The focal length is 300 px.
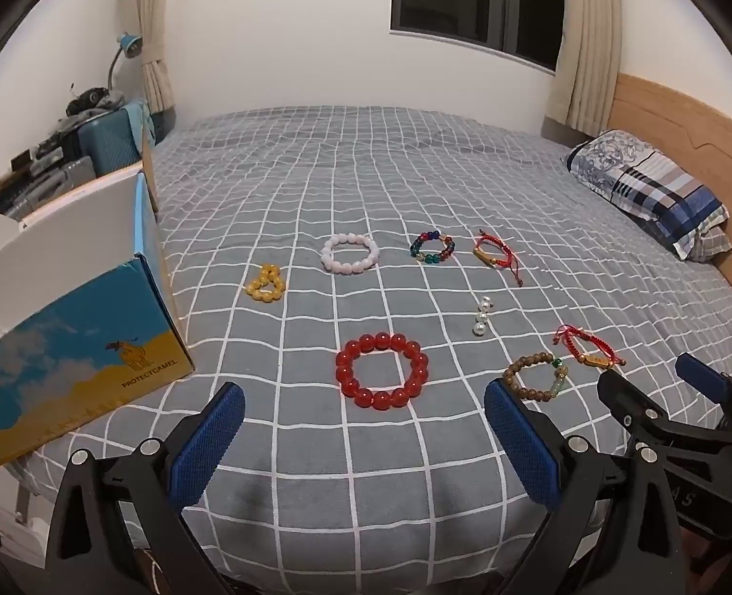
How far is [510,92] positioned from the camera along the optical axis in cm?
98.2

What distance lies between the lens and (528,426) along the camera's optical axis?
0.241 ft

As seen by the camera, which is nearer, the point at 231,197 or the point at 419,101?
the point at 231,197

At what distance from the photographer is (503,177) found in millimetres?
703

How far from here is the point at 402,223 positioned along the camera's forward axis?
1.313ft

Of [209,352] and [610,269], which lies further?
[610,269]

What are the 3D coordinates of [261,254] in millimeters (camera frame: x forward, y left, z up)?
(329, 122, 50)

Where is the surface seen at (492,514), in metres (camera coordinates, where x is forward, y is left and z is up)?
(0.137, -0.080, -0.136)

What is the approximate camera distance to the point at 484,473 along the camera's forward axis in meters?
0.16

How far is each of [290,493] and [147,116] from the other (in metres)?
1.37

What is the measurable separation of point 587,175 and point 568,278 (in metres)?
0.80

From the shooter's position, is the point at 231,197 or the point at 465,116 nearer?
the point at 231,197

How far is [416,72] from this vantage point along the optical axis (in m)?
0.95

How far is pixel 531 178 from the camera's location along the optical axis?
739 millimetres

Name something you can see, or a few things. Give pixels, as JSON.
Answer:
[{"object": "multicoloured bead bracelet", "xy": [433, 247]}, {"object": "small yellow bead bracelet", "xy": [267, 283]}, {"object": "white bead bracelet", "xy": [350, 254]}, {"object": "red bead bracelet", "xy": [382, 372]}]

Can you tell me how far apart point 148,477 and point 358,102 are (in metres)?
1.30

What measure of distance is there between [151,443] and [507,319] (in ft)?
0.98

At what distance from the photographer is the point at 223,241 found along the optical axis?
1.141ft
